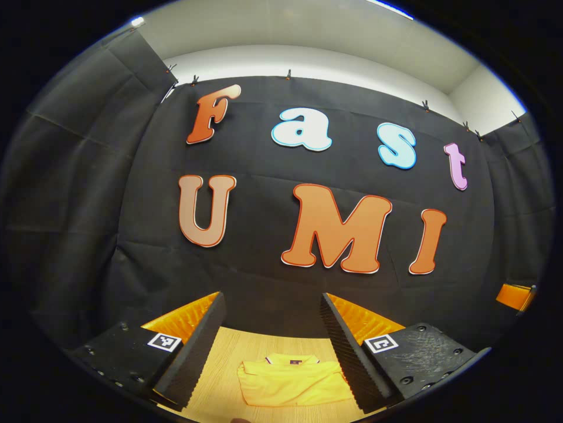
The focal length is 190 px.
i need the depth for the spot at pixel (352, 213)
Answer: Depth: 66.3 cm.
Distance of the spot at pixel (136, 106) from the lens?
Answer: That's 62.9 cm.
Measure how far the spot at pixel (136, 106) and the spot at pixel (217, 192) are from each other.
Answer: About 78.9 cm, straight-line.
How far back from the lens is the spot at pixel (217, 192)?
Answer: Its depth is about 70.1 cm.
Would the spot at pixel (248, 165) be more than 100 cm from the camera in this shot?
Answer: No.
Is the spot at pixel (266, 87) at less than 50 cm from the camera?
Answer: No.
